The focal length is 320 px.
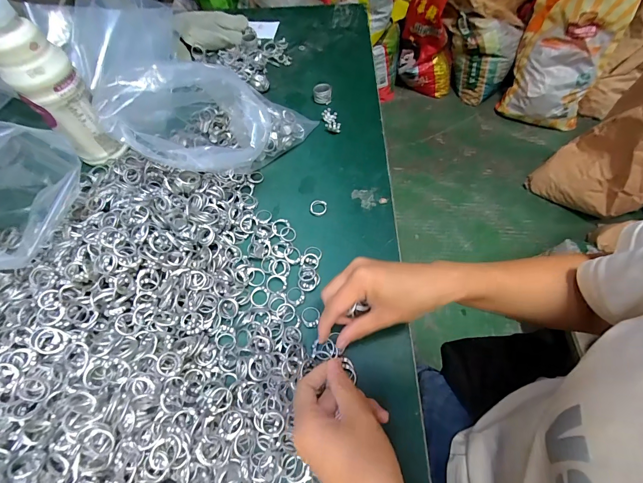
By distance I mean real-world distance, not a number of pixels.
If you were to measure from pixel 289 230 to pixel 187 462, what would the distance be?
0.24 m

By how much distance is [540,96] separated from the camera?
4.573 feet

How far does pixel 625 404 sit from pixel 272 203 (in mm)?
359

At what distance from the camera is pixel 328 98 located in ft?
1.60

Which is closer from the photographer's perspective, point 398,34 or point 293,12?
point 293,12

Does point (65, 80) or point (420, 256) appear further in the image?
point (420, 256)

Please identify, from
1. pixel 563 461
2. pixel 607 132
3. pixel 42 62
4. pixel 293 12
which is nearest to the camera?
pixel 563 461

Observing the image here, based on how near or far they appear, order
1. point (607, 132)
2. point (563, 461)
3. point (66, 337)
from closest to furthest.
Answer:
point (563, 461) < point (66, 337) < point (607, 132)

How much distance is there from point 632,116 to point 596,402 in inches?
48.91

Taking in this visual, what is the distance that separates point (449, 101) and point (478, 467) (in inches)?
66.58

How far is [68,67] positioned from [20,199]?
18.2 cm

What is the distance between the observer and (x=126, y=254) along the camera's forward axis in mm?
308

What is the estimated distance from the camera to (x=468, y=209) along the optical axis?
1.29m

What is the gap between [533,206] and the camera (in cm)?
129.7

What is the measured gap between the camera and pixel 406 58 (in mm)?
1546

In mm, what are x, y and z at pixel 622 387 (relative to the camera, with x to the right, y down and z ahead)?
(180, 87, 190)

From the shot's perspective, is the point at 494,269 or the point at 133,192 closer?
the point at 494,269

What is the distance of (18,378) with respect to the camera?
262mm

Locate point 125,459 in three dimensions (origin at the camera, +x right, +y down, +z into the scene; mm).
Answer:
(-157, 174, 254)

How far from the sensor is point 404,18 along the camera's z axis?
1.52 meters

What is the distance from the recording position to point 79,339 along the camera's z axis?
0.28 metres

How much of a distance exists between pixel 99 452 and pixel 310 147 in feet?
1.30

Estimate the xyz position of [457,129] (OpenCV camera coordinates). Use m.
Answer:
(0.653, -0.537, 1.533)
